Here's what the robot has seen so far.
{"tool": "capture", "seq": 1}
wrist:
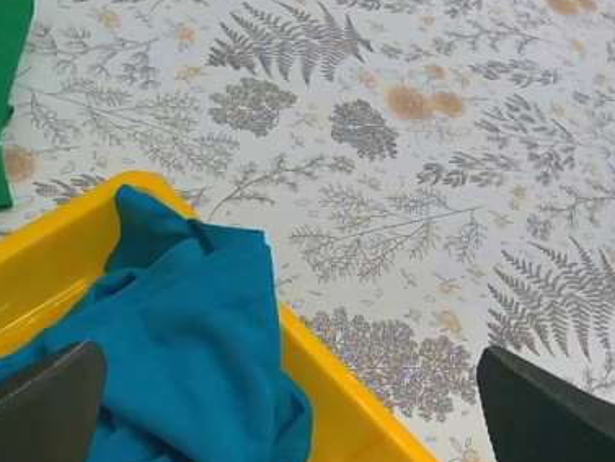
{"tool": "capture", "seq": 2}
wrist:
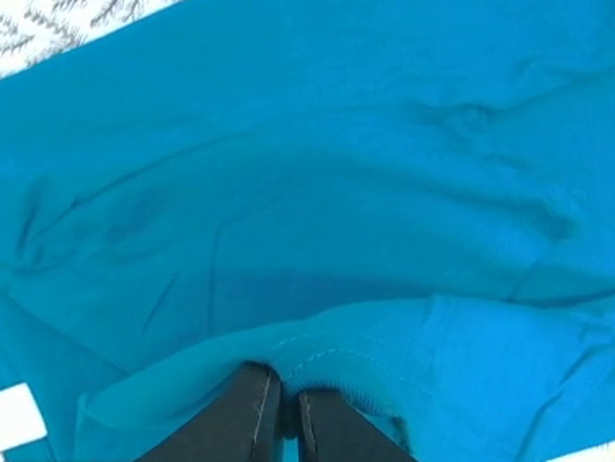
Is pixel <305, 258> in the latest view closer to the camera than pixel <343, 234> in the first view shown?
Yes

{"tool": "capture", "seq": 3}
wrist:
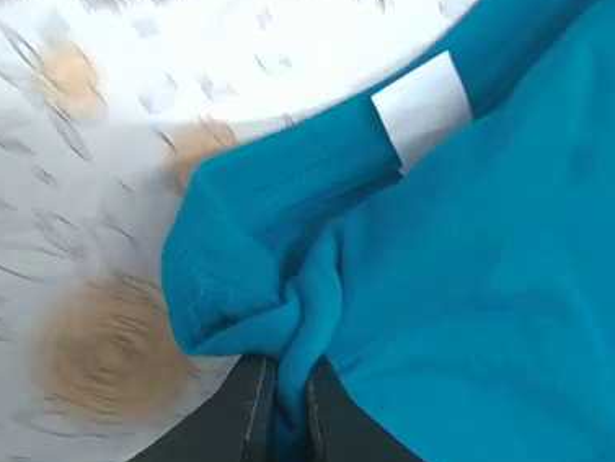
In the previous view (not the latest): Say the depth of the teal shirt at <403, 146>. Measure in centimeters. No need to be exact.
25 centimeters

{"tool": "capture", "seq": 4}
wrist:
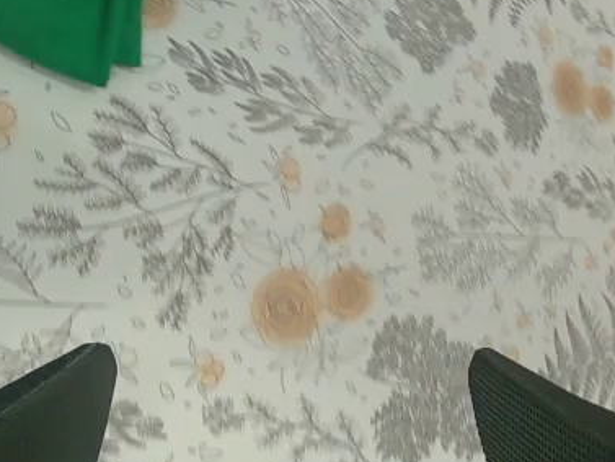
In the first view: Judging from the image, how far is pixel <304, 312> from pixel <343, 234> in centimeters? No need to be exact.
7 centimeters

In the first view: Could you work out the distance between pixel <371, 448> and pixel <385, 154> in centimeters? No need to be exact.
25 centimeters

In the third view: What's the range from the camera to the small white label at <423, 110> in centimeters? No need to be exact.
18 centimeters

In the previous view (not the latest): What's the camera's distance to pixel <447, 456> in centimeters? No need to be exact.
18 centimeters

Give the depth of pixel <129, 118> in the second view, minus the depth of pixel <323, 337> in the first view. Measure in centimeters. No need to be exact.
-15 centimeters

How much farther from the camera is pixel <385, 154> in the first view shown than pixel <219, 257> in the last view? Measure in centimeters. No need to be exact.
20 centimeters

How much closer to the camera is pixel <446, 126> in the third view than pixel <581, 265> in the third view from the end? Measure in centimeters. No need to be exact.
8 centimeters

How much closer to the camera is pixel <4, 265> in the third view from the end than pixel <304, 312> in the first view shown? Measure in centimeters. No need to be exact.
15 centimeters

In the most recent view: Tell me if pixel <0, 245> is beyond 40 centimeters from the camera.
No

